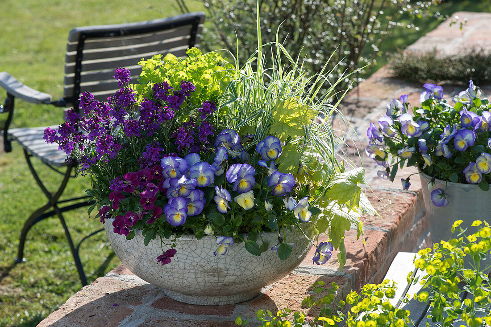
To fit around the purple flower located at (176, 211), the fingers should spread 5cm.
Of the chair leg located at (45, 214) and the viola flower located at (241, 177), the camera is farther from the chair leg.
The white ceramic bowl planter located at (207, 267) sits 142cm from the camera.
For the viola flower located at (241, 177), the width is 5cm.
